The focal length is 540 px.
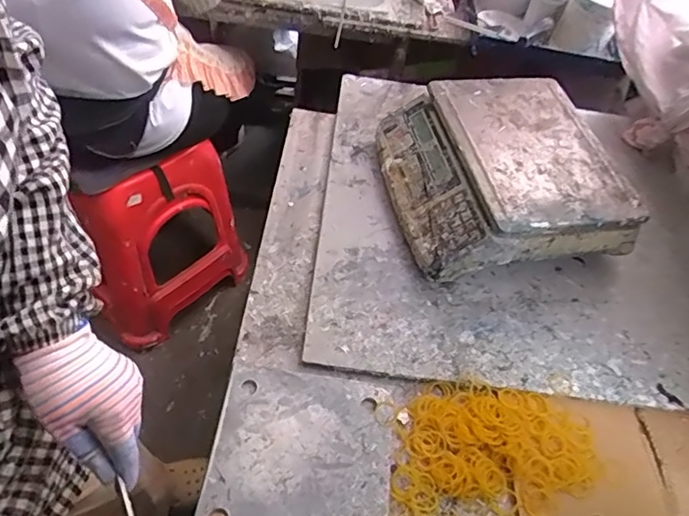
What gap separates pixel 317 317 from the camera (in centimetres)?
67.1

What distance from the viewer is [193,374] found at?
4.432 feet

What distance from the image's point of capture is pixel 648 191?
0.785m

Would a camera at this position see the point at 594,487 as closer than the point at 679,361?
Yes

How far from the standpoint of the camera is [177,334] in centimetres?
138.5

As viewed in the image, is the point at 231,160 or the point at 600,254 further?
the point at 231,160

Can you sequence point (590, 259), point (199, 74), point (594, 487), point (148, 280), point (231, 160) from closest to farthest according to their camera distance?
1. point (594, 487)
2. point (590, 259)
3. point (199, 74)
4. point (148, 280)
5. point (231, 160)

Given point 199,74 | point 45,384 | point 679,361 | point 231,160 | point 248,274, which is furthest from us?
point 231,160

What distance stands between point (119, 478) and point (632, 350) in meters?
0.592

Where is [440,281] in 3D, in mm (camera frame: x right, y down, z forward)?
(125, 30, 702)

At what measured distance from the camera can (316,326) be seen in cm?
66.3

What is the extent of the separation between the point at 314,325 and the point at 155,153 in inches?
21.85

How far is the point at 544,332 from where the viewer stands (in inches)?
26.68

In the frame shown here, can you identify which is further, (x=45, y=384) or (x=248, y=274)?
(x=248, y=274)

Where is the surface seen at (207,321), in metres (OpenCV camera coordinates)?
(-0.359, 0.166, 1.405)

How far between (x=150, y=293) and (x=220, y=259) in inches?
7.89

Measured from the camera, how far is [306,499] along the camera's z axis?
54.9 centimetres

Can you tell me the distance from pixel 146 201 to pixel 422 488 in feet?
2.638

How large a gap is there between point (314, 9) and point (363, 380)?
0.774 m

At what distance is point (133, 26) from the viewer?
0.802m

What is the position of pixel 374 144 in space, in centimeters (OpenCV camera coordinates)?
(4.7, -17.8, 84.3)

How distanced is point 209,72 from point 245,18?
0.163 m

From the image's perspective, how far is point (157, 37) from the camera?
2.806 feet
